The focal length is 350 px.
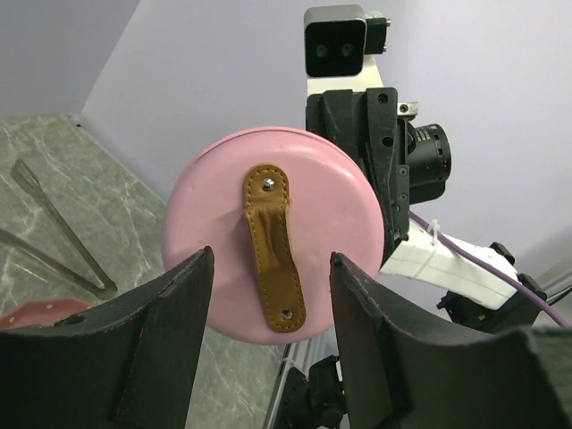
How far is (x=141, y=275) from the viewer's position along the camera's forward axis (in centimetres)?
61.4

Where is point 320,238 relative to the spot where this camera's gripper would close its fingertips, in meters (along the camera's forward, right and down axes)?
(0.009, 0.022, -0.008)

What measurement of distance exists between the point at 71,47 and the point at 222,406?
698 mm

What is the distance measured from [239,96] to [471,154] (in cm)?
48.7

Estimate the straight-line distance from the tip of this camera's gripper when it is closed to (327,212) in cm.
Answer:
3.2

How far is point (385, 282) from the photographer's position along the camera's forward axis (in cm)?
80.5

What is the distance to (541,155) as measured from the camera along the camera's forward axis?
66.8 cm

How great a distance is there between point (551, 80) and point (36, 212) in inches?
36.03

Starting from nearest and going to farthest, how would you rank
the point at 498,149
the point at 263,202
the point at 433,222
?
the point at 263,202, the point at 433,222, the point at 498,149

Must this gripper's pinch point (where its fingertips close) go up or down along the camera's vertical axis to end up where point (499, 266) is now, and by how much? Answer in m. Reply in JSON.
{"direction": "down", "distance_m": 0.043}

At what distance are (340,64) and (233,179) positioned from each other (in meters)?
0.153

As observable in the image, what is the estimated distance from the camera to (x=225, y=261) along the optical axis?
158 millimetres

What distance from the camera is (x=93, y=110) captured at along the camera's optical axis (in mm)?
809

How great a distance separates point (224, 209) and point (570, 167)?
779mm

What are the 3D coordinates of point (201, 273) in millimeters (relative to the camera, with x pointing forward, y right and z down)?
(130, -31, 21)

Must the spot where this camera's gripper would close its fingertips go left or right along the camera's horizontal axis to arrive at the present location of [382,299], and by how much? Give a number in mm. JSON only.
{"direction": "right", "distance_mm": 31}

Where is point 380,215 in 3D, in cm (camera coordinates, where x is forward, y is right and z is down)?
(16.4, 4.5, 0.0)

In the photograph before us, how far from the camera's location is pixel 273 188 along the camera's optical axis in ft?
0.488

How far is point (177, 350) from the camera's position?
10.2 cm

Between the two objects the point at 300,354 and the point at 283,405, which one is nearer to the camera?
the point at 283,405

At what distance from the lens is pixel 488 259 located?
420 millimetres

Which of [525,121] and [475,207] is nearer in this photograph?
[525,121]

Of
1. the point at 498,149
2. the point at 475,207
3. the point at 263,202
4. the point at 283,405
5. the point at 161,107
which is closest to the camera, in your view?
the point at 263,202

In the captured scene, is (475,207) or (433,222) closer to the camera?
(433,222)

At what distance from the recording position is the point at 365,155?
22.0cm

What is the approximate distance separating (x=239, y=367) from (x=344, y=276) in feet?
1.893

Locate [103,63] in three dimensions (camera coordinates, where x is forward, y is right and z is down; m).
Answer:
(0.758, -0.397, -0.335)
